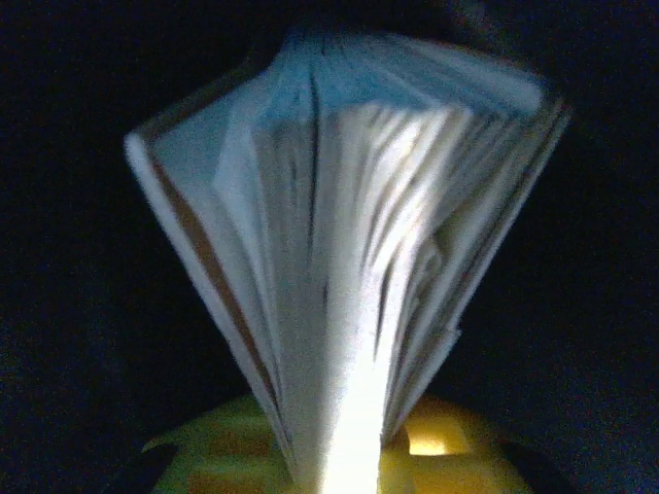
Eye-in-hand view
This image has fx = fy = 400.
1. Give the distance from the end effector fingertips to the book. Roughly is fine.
Around 4 centimetres to the book.
